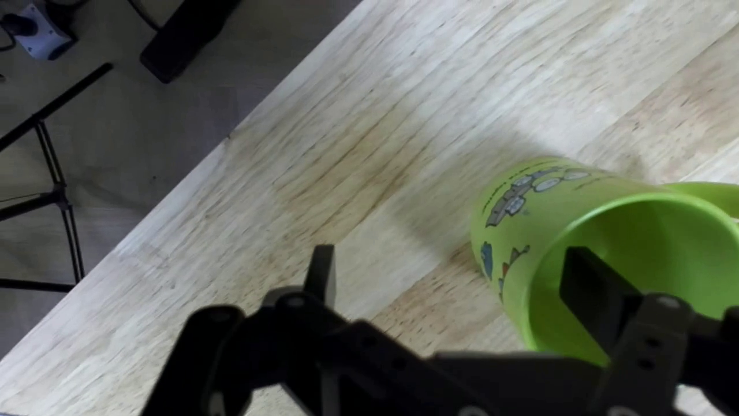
<question>I need the actual distance from point [250, 200] to point [270, 201], not the on-screen one. Use cm.</question>
<answer>Approx. 1.2 centimetres</answer>
<question>42 centimetres — is point [361, 47] closer than that to the camera? (yes/no)</question>
<answer>Yes</answer>
<question>Say the depth of the cup near [618, 237]. Use cm.</question>
<answer>Approx. 22.8 centimetres</answer>
